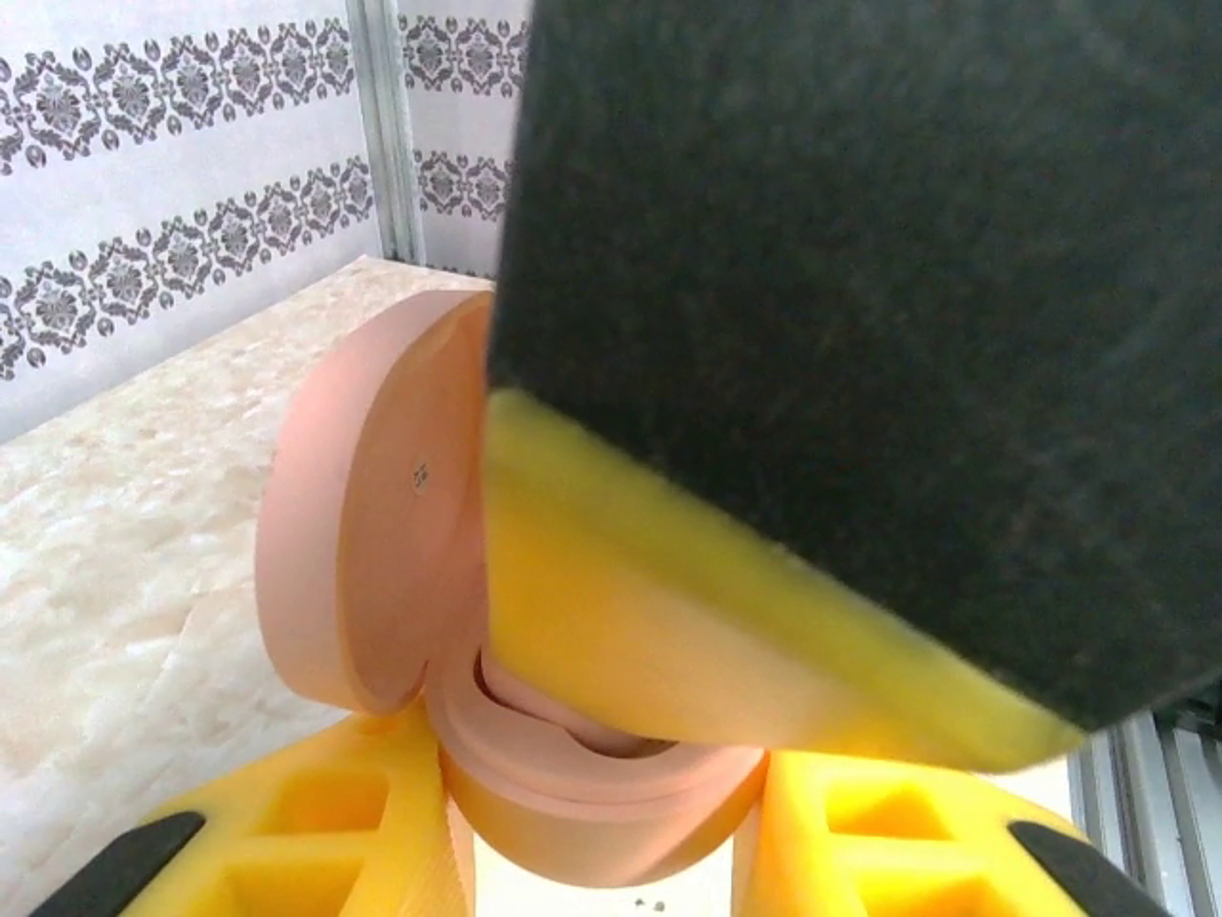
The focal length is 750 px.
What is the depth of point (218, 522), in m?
0.479
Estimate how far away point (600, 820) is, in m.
0.067
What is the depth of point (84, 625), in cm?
40.7
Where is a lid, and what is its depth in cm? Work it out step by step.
Pixel: (371, 535)
Endpoints: (363, 711), (377, 318)
Apparent size = sqrt((377 - 363)^2 + (711 - 318)^2) = 393 px
Actual size ≈ 3.8 cm
Depth = focal length * actual size / apparent size = 750 * 3.8 / 393 = 7.3 cm
